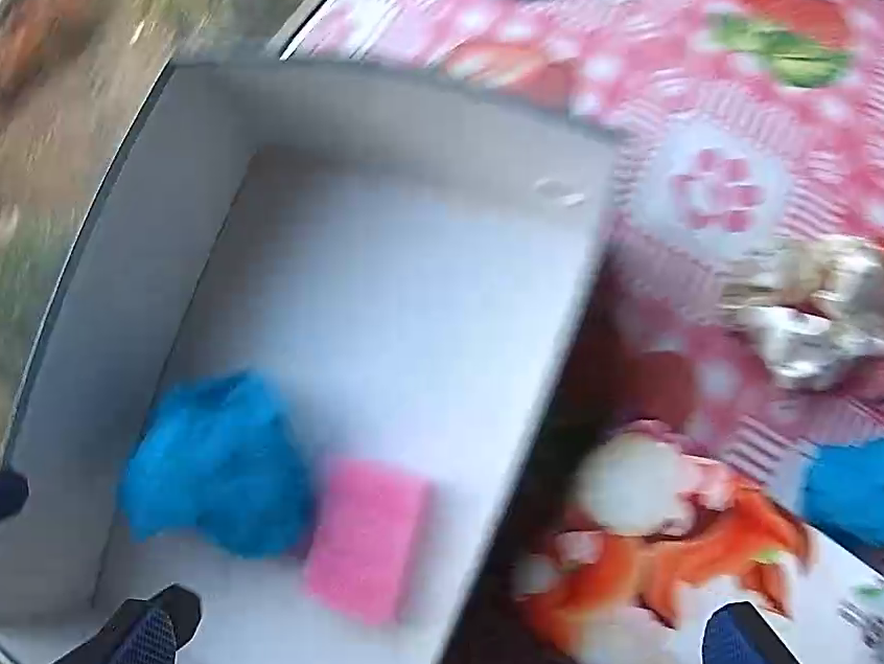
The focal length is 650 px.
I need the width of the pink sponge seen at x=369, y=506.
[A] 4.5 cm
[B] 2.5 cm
A
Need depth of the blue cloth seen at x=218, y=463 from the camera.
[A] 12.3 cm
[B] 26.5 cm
B
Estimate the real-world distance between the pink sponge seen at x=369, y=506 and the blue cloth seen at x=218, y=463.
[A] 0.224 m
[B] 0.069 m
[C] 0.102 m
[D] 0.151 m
B
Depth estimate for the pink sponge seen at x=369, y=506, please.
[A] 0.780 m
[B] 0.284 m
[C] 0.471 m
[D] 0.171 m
B
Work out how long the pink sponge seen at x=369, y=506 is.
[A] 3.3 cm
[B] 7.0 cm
B
